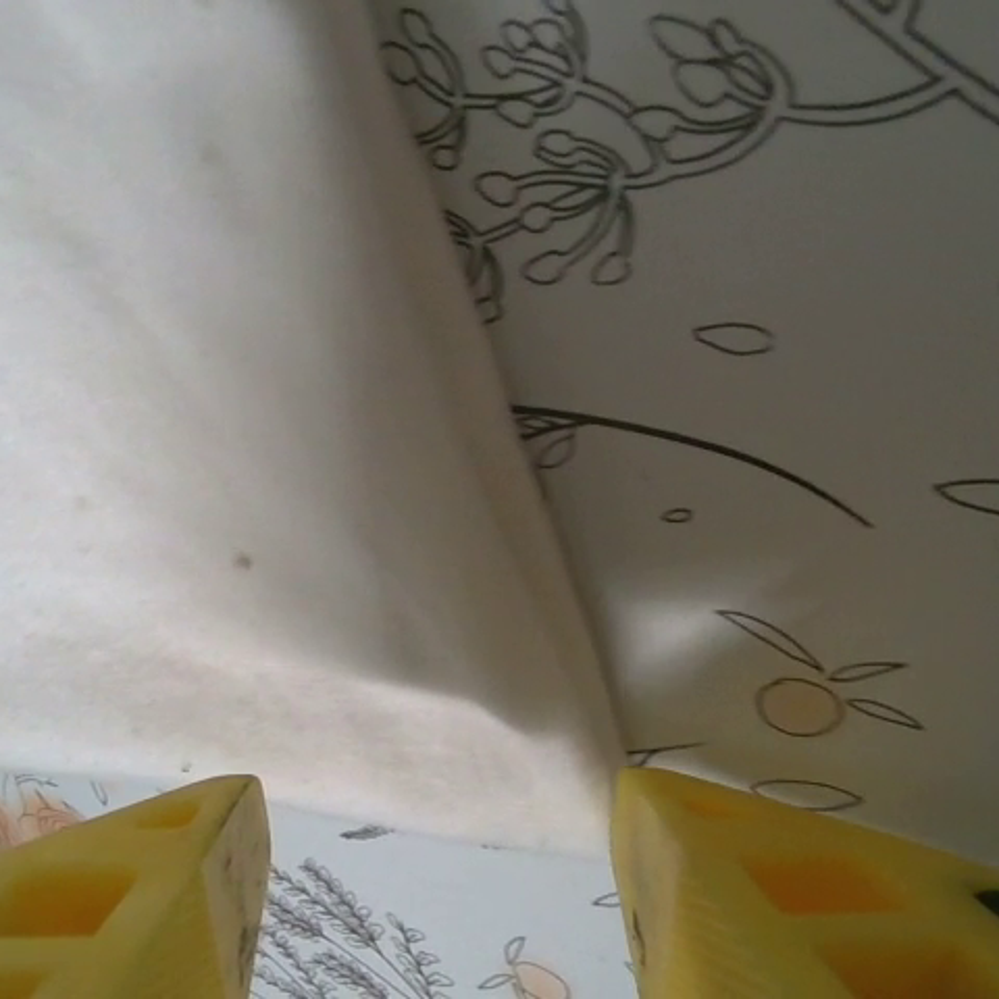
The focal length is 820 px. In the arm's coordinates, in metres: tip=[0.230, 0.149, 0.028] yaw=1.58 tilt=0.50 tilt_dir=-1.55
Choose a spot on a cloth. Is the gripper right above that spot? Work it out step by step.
Cloth: at (148, 488)
Spot straight below the gripper: (474, 759)
Gap right in the image ≈ -0.047 m
Gap up in the image ≈ 0.028 m
Image right, in the arm's axes = (cos(yaw), sin(yaw)) = (cos(1.58), sin(1.58)) = (-0.009, 1.000)
Image up, in the arm's axes = (-sin(yaw), cos(yaw)) = (-1.000, -0.009)
Move = gap right × image right + gap up × image up = -0.047 × (-0.009, 1.000) + 0.028 × (-1.000, -0.009) = (-0.028, -0.047) m
New position = tip + move = (0.230, 0.149) + (-0.028, -0.047) = (0.202, 0.102) m
Distance to move = √((-0.028)² + (-0.047)²) = 0.055 m
Lined up (within 0.02 m)? 0.055 ≥ 0.02, so no
